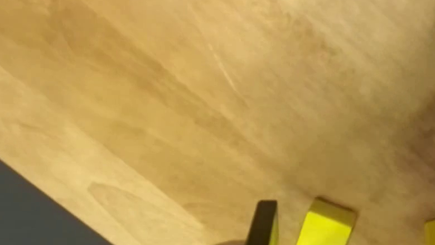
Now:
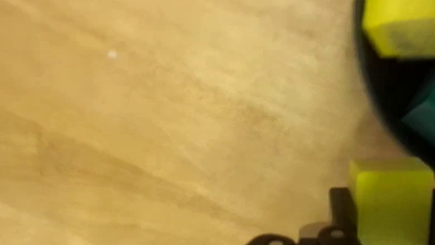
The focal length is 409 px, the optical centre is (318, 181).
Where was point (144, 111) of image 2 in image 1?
[184, 0]
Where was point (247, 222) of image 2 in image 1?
[269, 162]
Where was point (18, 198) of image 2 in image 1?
[17, 64]
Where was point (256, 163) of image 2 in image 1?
[297, 99]
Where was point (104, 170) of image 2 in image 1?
[121, 58]
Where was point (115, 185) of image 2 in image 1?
[130, 78]
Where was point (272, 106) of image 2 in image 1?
[336, 36]
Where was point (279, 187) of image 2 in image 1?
[315, 133]
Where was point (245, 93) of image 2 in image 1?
[310, 11]
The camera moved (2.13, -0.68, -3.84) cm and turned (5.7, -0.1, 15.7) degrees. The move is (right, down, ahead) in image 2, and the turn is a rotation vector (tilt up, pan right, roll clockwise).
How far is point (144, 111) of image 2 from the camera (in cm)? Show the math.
In image 1: (184, 0)
Lens distortion: small
Without the rotation = (184, 0) rotated by (-5.7, 0.1, -15.7) degrees = (152, 87)
Parallax in y = 87 - 111 = -24 px
Pixels from centre = 87 - 181 = -94 px
Depth = (focal length * move down - pixels from centre * move ahead) / parallax = (409 * (-0.68) - (-94) * (-3.84)) / (-24) = (-278.12 - 360.96) / (-24) = -639.08 / (-24) = 26.6 cm
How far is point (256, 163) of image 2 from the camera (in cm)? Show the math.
In image 1: (297, 99)
Lens distortion: small
Without the rotation = (297, 99) rotated by (-5.7, 0.1, -15.7) degrees = (282, 149)
Parallax in x = 282 - 256 = 26 px
Pixels from centre = 282 - 318 = -36 px
Depth = (focal length * move right - pixels from centre * move ahead) / parallax = (409 * 2.13 - (-36) * (-3.84)) / 26 = (871.17 - 138.24) / 26 = 732.93 / 26 = 28.2 cm
